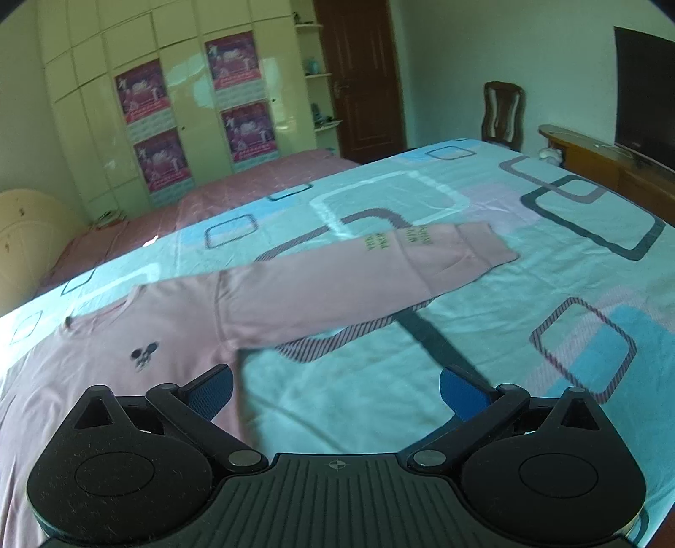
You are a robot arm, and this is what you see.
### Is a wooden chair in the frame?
yes

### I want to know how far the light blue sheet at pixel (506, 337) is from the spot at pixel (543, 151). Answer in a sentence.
A string stretched from the light blue sheet at pixel (506, 337) to the spot at pixel (543, 151) would measure 1.99 m.

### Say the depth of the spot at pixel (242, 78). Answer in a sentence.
The spot at pixel (242, 78) sits 2.01 m from the camera.

